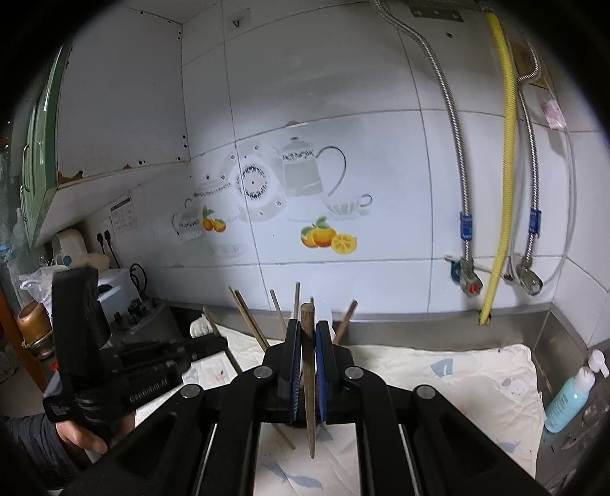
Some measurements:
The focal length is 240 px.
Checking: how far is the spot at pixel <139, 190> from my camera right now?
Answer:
0.506 metres.
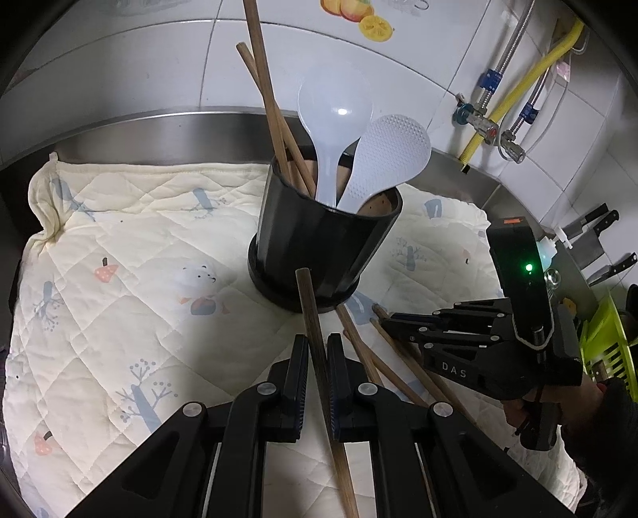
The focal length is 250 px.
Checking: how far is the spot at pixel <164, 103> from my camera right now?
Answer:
0.175 metres.
